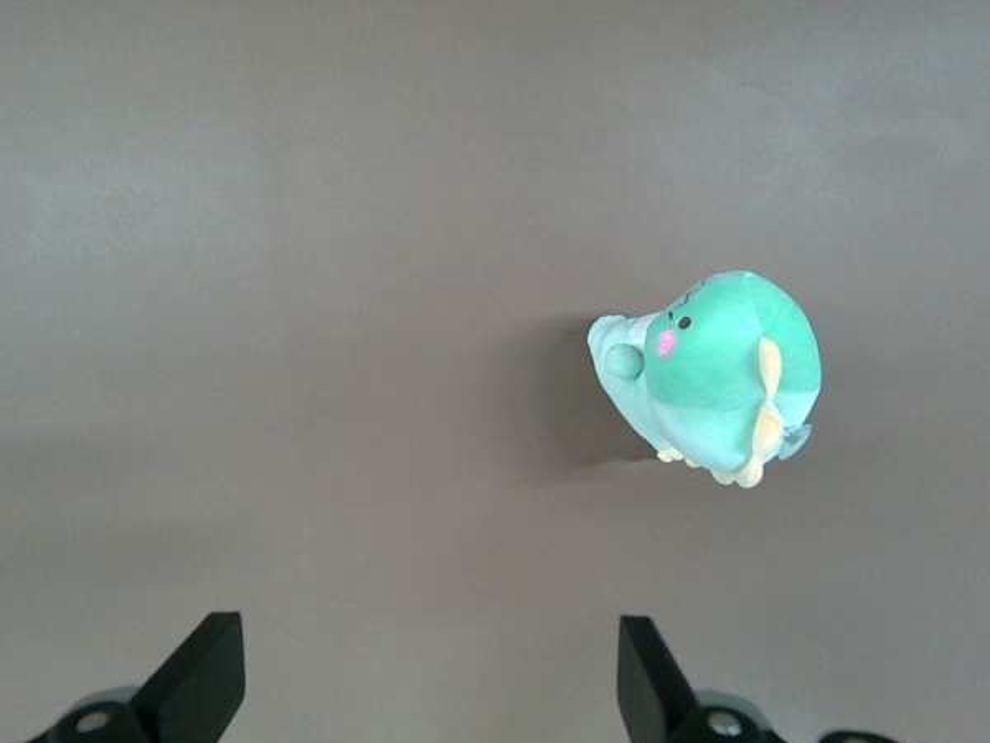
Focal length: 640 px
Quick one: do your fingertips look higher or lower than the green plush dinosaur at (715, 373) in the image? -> lower
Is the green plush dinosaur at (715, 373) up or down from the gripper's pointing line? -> up
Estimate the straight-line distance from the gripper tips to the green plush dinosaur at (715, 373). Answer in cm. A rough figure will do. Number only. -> 27
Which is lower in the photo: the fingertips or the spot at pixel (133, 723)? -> the spot at pixel (133, 723)
